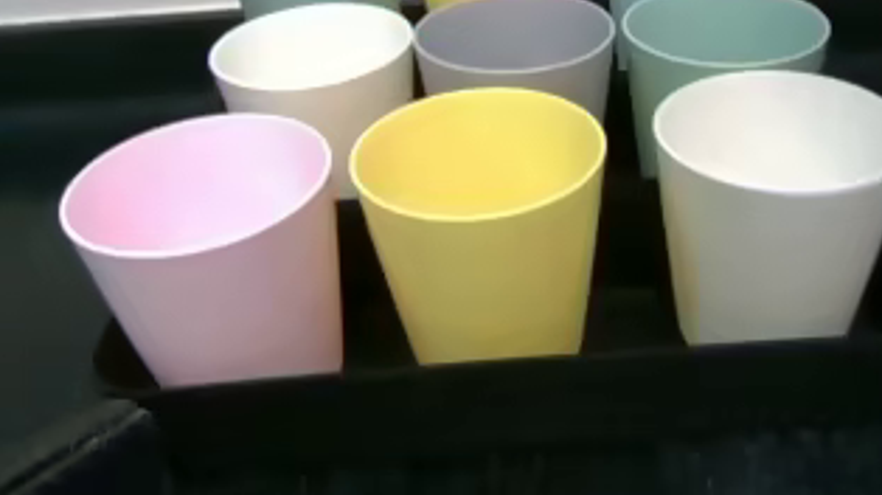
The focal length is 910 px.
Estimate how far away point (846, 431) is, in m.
0.282
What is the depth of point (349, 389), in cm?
25.6
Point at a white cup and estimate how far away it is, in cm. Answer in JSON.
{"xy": [785, 142], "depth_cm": 29.2}
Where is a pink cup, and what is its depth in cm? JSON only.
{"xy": [200, 206], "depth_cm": 28.5}
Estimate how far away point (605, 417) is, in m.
0.272
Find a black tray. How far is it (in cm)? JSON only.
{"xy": [641, 389], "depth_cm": 26.5}
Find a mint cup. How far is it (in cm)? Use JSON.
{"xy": [706, 29], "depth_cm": 36.5}
